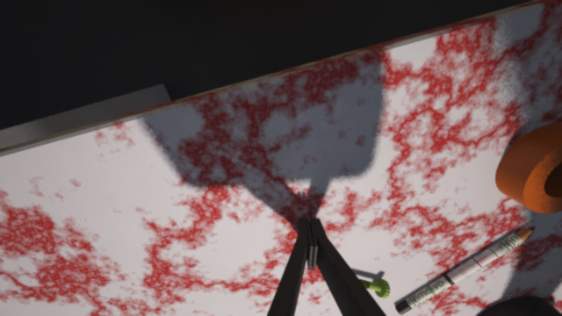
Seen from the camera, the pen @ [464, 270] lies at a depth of 190 mm.
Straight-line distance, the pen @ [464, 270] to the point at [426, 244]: 46 mm.
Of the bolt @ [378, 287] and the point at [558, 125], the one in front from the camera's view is the point at [558, 125].
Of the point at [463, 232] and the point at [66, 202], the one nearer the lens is the point at [66, 202].
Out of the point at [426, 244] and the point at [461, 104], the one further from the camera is the point at [426, 244].
